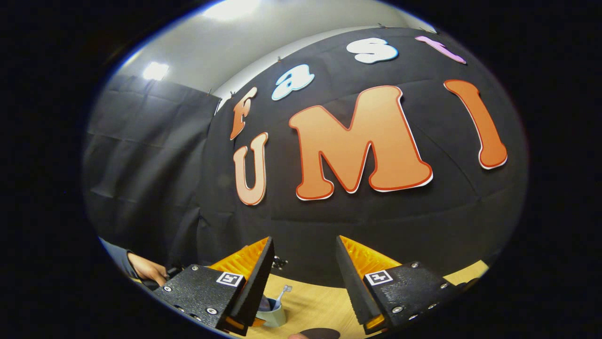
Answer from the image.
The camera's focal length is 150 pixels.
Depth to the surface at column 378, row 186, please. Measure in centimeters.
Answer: ~29.9 centimeters
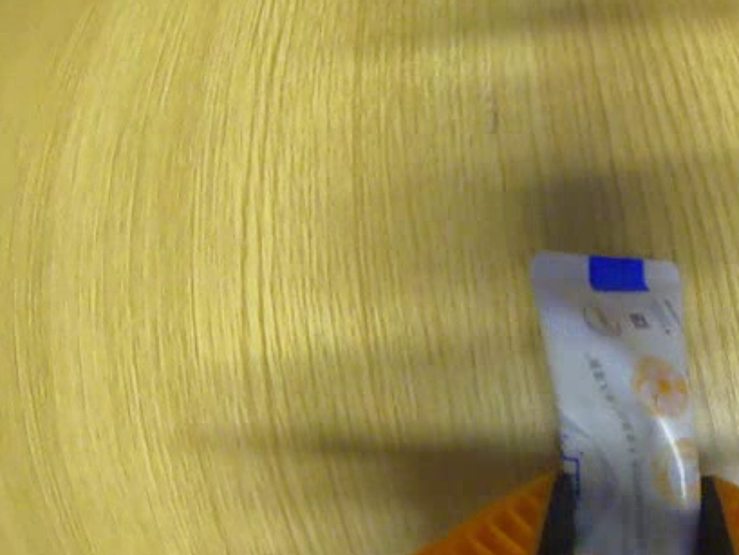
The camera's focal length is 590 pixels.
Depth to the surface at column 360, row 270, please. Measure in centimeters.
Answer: ~19.0 centimeters
